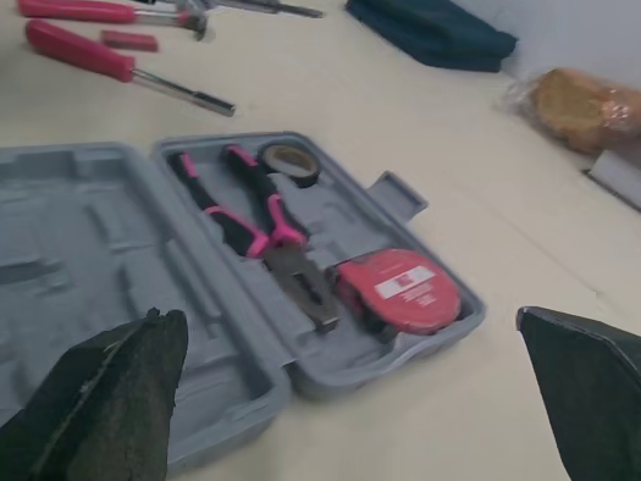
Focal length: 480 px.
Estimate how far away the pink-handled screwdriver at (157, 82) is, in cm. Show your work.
Actual size ≈ 17.1 cm
Opposite edges: (26, 30), (234, 113)
Size in pixels = √((234 − 26)² + (113 − 30)²) = 224 px
Depth = focal length × actual size / size in pixels = 480 × 17.1 / 224 = 36.6 cm
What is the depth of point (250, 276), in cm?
24.0
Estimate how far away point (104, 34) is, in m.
0.42
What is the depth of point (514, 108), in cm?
62.8
